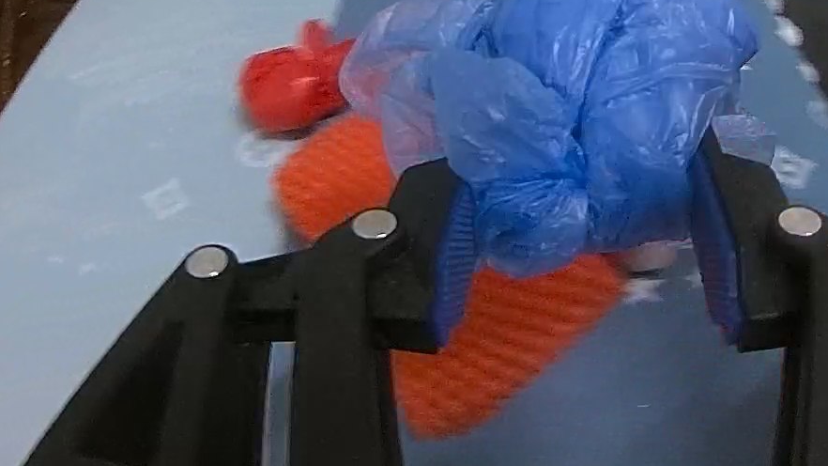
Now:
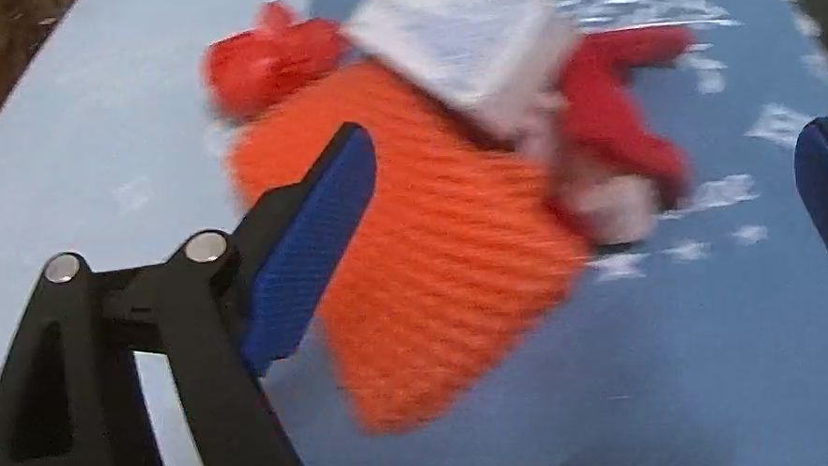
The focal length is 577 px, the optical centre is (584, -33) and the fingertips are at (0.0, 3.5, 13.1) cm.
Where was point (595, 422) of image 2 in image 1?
[624, 432]
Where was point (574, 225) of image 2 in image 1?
[606, 253]
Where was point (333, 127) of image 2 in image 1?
[388, 154]
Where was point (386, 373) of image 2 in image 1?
[437, 384]
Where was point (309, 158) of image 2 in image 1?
[367, 183]
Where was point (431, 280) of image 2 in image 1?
[480, 301]
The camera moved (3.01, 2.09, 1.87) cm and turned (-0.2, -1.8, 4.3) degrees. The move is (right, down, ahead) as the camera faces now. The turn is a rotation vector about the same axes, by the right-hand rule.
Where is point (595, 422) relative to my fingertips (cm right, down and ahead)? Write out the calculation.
In image 1: (624, 432)
Lens distortion: too large to triangulate
Estimated depth: about 15.1 cm
Right of the camera: about 0.4 cm
Down from the camera: about 15.5 cm
Offset = (right, down, depth) - fingertips = (0.4, 15.5, 15.1) - (0.0, 3.5, 13.1) = (0.4, 12.0, 2.0) cm
Would the fingertips close on that exact spot? no
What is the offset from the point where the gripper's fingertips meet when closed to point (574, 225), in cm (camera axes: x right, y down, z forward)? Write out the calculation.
In image 1: (606, 253)
Lens distortion: too large to triangulate
Estimated depth: about 20.8 cm
Right of the camera: about -0.4 cm
Down from the camera: about 10.0 cm
Offset = (right, down, depth) - fingertips = (-0.4, 10.0, 20.8) - (0.0, 3.5, 13.1) = (-0.4, 6.5, 7.7) cm
Would the fingertips close on that exact spot? no
